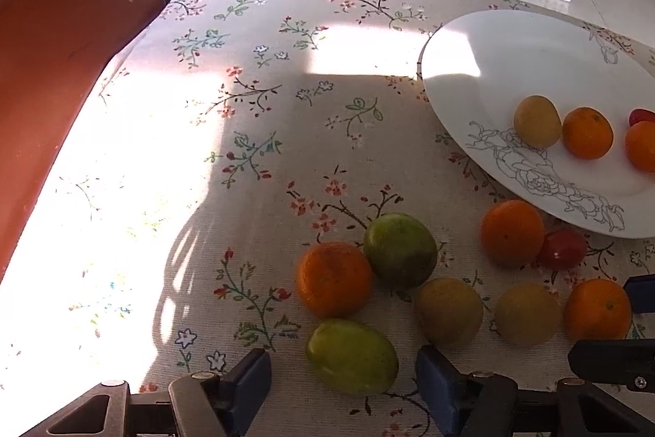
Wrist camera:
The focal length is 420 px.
Could you tell me whether the green fruit seen at 352,357 would fit into a gap 50 millimetres wide? Return JSON.
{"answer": true}
Nearer to camera: the green fruit seen at 352,357, or the flowered table seen at 235,95? Return JSON.
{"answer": "green fruit"}
How far is it from the green fruit seen at 352,357 over to the flowered table seen at 235,95, in millimeters? Return JSON.
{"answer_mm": 180}
